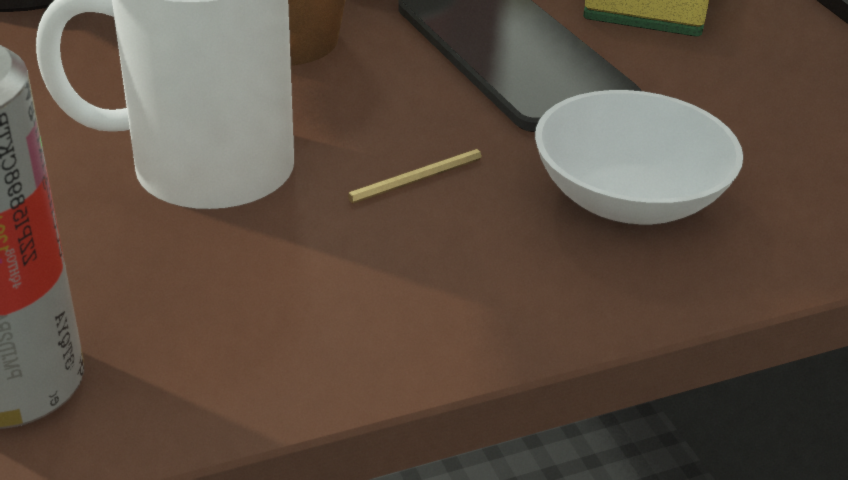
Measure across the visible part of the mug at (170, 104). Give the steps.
Physical size ≈ 10.5 cm
Endpoints: (58, 104), (291, 104)
Size in pixels = 291 − 58 = 233 px
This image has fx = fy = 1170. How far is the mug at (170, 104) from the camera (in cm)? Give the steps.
Depth = focal length × physical size / size in pixels = 1170 × 10.5 / 233 = 52.7 cm
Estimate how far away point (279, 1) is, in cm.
49.7
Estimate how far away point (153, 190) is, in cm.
53.6
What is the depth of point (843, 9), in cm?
70.0
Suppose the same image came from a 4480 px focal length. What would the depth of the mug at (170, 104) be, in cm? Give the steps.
Depth = focal length × physical size / size in pixels = 4480 × 10.5 / 233 = 201.9 cm
